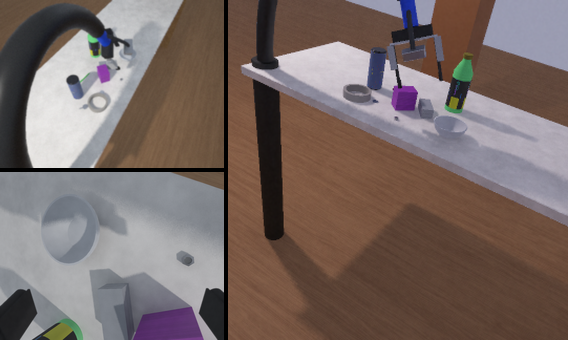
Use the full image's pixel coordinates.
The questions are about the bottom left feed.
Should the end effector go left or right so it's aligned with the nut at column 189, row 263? Right for the nut at column 189, row 263.
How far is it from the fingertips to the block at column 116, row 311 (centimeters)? It measures 10.2 centimeters.
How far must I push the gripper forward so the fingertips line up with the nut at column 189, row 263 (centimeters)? Approx. 8.1 centimeters.
